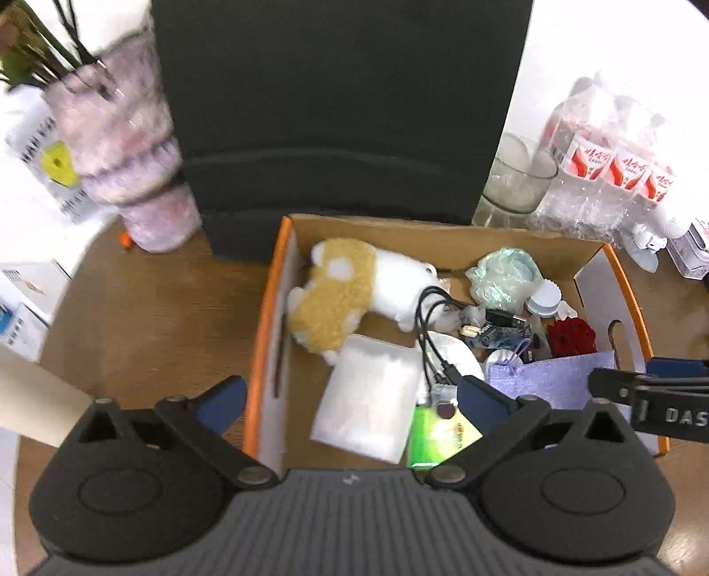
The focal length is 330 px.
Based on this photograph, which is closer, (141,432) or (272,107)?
(141,432)

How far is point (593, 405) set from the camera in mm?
78

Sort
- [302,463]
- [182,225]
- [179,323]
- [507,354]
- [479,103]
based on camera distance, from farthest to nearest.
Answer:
[182,225] > [179,323] > [507,354] > [302,463] > [479,103]

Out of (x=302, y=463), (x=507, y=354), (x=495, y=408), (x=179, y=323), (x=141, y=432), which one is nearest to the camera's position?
(x=141, y=432)

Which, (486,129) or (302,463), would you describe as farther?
(302,463)

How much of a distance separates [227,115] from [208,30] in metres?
0.071

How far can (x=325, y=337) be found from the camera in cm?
24.9

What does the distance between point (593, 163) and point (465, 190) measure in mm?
171

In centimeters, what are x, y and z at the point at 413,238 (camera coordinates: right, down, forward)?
(5.3, -5.2, 28.7)

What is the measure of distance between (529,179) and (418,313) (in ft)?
0.575

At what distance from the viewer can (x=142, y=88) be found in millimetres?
195

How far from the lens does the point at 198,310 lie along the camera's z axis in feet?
1.004

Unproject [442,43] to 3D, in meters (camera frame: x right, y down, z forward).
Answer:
(0.056, -0.159, 0.156)

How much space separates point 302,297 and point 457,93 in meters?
0.188

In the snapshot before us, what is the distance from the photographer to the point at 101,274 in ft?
1.084

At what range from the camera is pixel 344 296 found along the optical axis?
0.846 feet

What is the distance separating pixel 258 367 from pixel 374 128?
18.4 centimetres

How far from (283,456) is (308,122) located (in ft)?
0.835

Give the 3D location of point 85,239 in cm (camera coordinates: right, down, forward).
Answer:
(-39.6, -8.5, 36.6)

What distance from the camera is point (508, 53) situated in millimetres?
149

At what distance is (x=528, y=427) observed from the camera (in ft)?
0.244

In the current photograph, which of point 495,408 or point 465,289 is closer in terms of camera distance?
point 495,408

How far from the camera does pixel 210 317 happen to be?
11.90 inches
